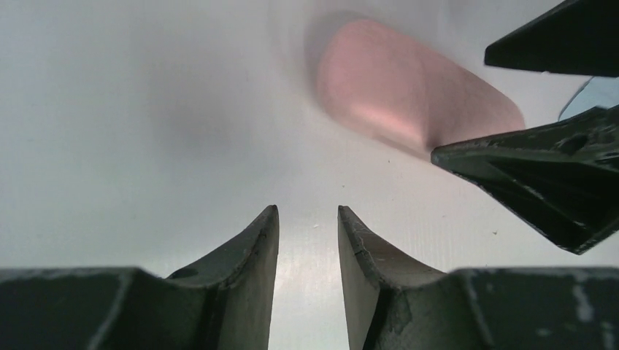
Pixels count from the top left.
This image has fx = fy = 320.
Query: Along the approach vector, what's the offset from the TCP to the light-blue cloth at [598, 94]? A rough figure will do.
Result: 0.16m.
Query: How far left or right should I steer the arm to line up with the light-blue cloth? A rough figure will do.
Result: Right 0.27m.
